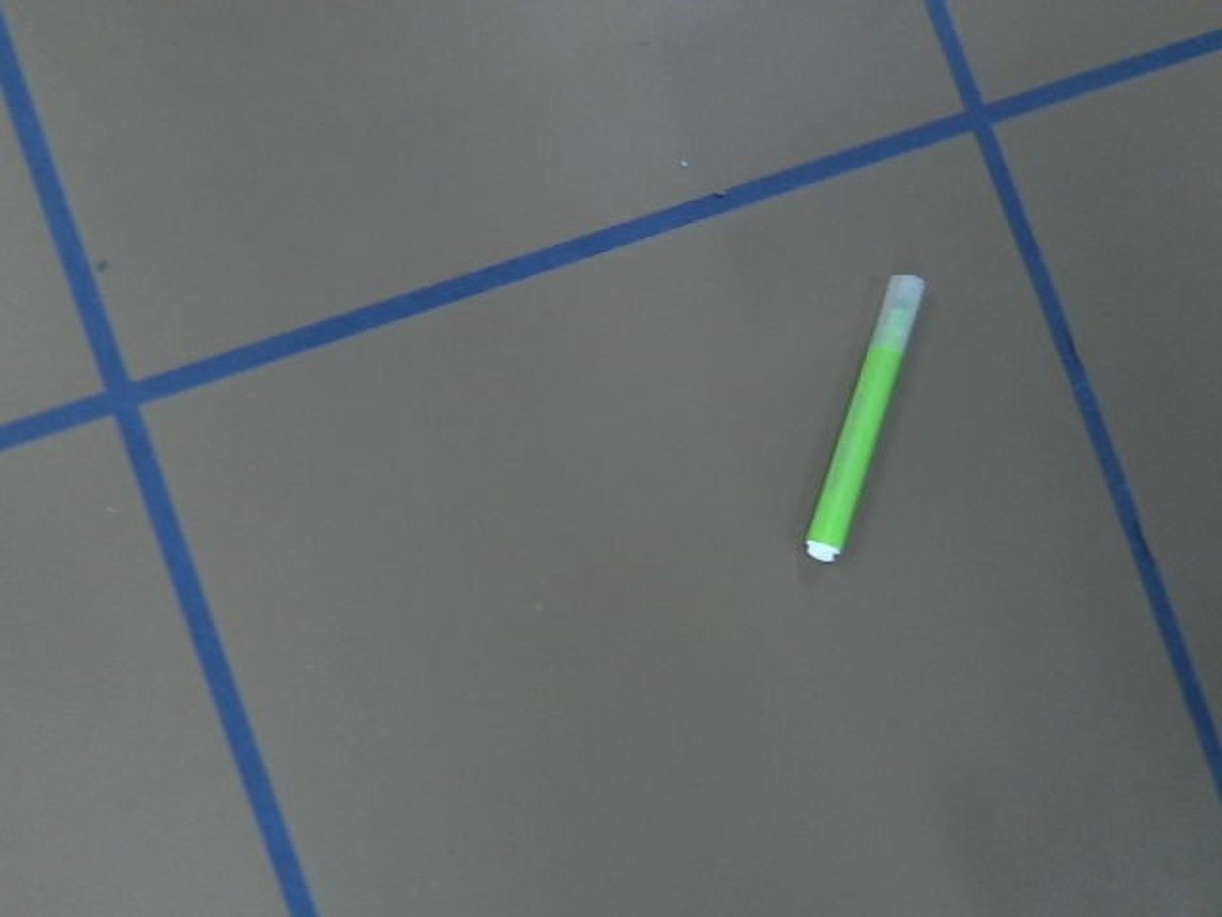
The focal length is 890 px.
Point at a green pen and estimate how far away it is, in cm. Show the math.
Pixel: (881, 371)
Edges: (819, 558), (912, 275)
Size in pixels = √((912 - 819)² + (558 - 275)²) = 298 px
Actual size ≈ 13.5 cm
Distance = focal length · actual size / size in pixels = 890 · 13.5 / 298 = 40.3 cm
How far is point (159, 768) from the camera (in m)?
0.354
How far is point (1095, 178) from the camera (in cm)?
42.9
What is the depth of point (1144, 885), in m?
0.410
